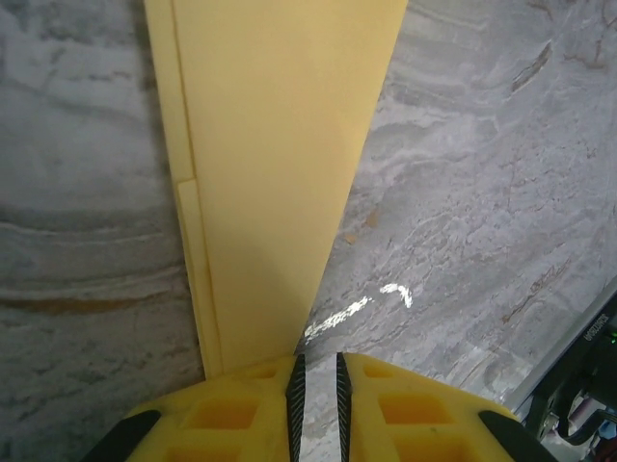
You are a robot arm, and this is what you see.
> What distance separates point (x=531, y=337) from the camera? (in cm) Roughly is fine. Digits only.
22
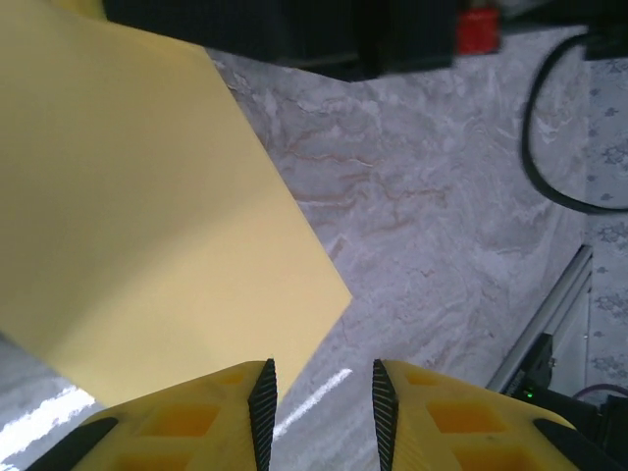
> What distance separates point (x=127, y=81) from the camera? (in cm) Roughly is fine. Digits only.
11
